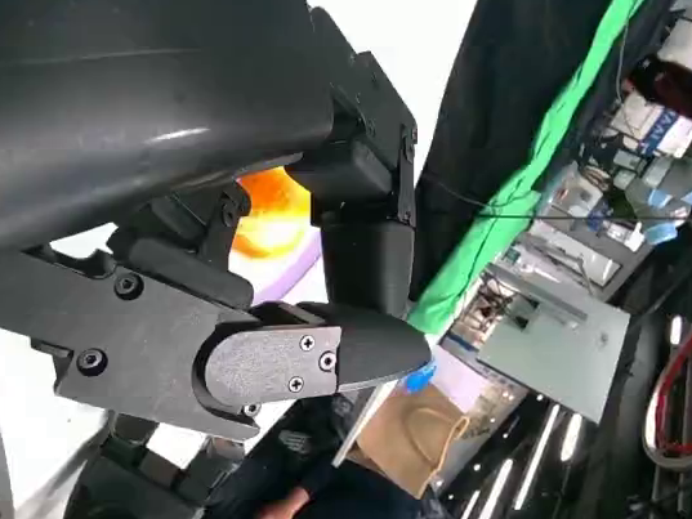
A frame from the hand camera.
- estimated depth of the spot at pixel [472, 438]: 5.72 meters
- the spot at pixel [423, 428] ↔ the spot at pixel [536, 359] distance: 0.39 meters
- line length the spot at pixel [568, 320] to the spot at pixel [657, 187]: 0.52 meters
- nearest pick (the spot at pixel [420, 112], the spot at pixel [657, 187]): The spot at pixel [420, 112]
